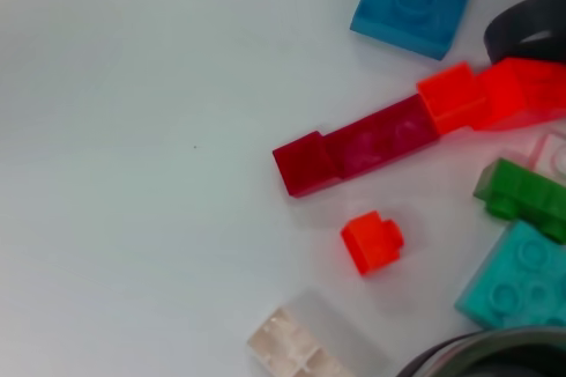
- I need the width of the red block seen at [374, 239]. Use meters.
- 0.016 m
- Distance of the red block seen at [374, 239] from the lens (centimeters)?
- 20.7 cm
